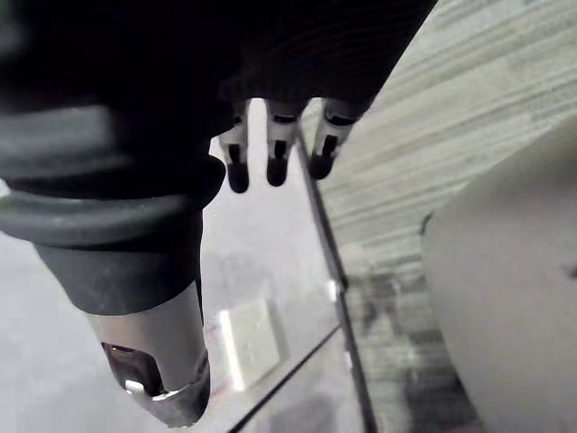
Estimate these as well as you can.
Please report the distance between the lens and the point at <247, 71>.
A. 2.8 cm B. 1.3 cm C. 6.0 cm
C
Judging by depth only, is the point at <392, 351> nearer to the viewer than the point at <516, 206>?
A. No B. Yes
A
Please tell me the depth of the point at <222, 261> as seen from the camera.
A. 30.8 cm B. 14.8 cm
A
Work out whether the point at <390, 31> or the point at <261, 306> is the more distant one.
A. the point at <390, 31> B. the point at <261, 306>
B
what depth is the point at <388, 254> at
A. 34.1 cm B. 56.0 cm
B
